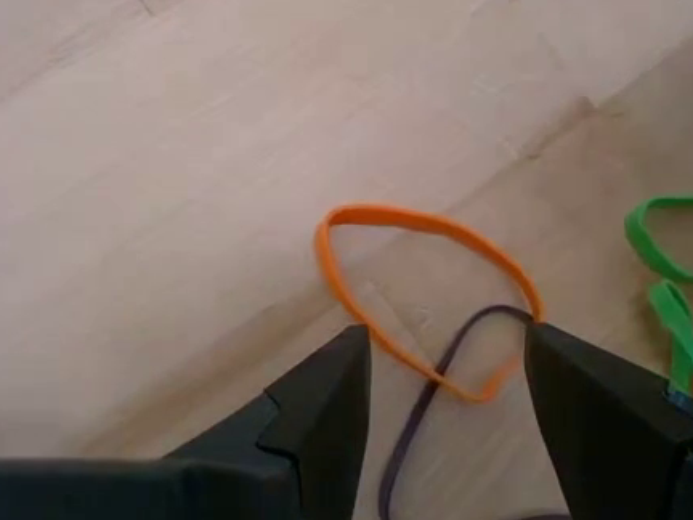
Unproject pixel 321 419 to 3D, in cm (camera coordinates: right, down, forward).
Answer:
(-0.3, 2.1, 6.8)

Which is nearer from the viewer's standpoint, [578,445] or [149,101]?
[578,445]

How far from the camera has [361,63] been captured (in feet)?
0.50

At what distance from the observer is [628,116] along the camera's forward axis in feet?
0.53

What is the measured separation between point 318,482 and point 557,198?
12.2 cm

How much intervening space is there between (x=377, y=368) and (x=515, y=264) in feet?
0.17

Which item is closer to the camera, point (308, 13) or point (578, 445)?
point (578, 445)

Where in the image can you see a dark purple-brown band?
(432, 434)

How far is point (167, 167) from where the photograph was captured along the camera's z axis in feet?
0.48

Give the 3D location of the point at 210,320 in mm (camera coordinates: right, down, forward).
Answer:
(-36, 16, 146)

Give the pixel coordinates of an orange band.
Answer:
(417, 289)

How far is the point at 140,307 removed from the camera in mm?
144

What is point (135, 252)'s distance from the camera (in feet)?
0.48

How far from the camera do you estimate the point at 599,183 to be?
0.16m

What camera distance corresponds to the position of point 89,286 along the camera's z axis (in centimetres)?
14.3

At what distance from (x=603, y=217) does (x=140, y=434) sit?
149mm

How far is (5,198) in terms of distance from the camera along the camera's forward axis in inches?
5.63

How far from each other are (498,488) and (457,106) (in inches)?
4.53
